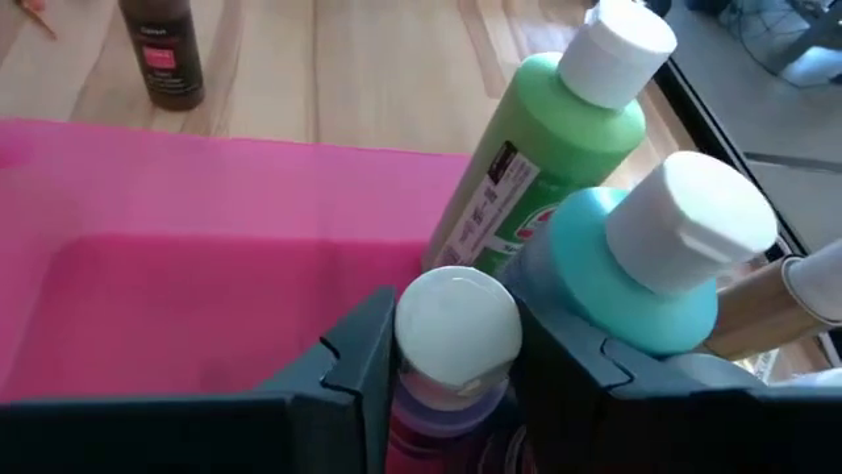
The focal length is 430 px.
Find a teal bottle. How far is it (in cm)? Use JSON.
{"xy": [629, 252], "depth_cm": 10.2}
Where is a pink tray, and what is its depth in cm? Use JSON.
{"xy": [194, 248], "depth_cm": 22.6}
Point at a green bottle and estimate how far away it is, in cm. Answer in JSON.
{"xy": [566, 129], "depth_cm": 13.3}
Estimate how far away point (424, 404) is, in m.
0.094
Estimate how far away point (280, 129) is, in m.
0.286
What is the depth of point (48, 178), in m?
0.186
